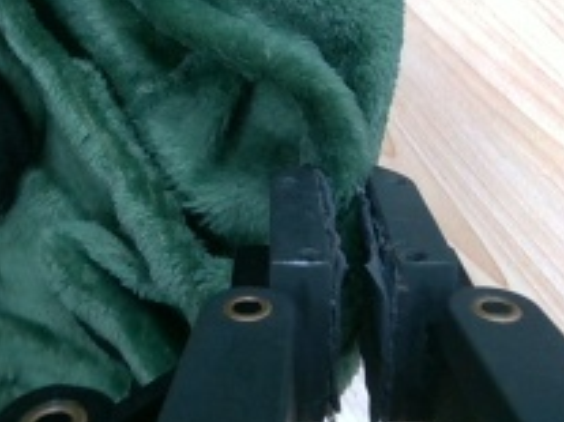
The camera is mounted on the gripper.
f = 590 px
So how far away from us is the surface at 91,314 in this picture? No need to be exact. Approx. 117 mm
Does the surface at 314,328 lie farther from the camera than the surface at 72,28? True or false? False
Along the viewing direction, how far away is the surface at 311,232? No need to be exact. Approx. 82 mm
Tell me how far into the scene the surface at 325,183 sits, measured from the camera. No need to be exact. Approx. 95 mm
